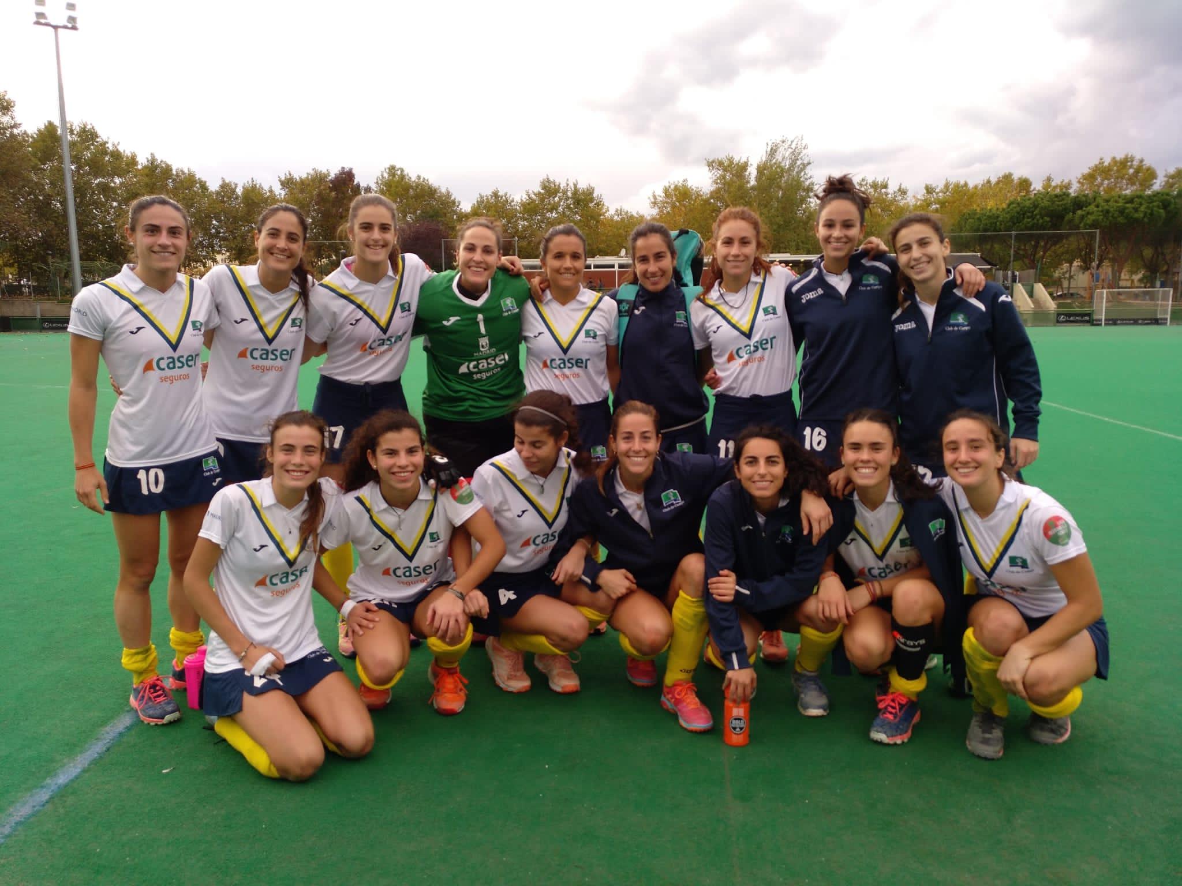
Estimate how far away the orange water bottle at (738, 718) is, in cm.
295.3
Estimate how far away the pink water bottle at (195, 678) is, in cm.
323.2
